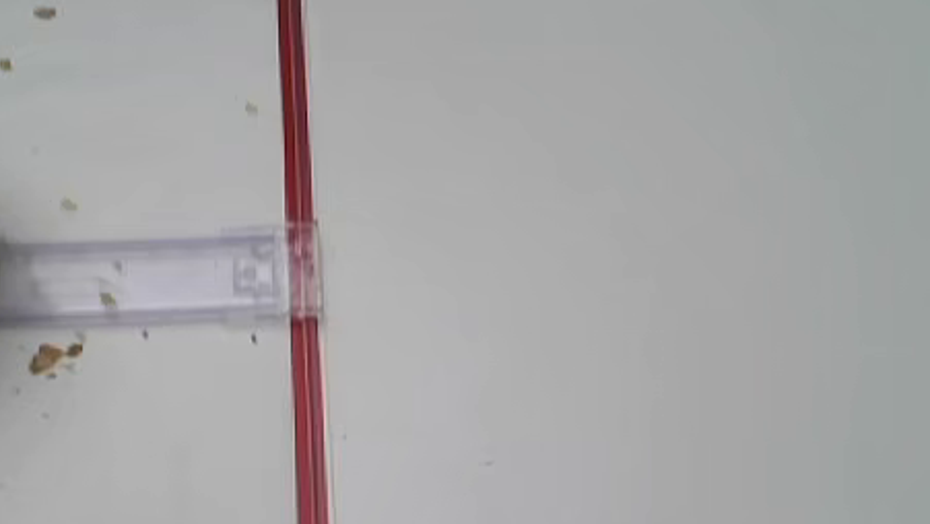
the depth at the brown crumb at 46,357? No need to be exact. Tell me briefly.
Somewhere near 36cm.
